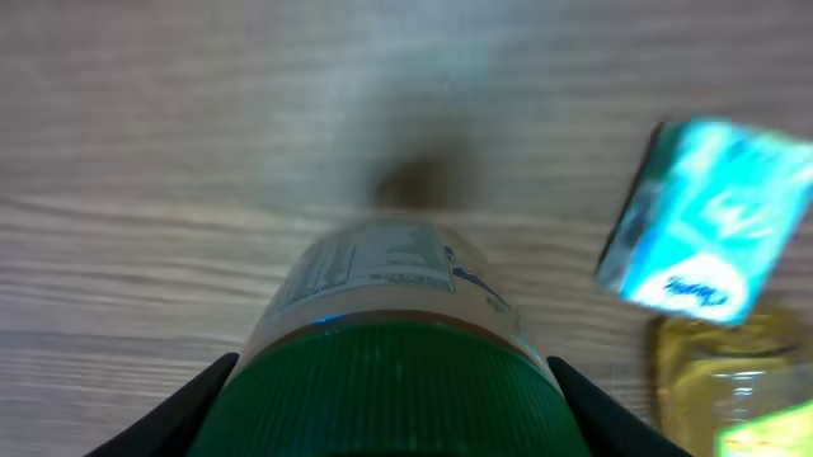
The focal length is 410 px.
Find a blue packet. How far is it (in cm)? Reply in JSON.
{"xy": [720, 194], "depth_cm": 15.2}
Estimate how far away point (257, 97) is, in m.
0.176
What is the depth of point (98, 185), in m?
0.190
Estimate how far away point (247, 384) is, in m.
0.062
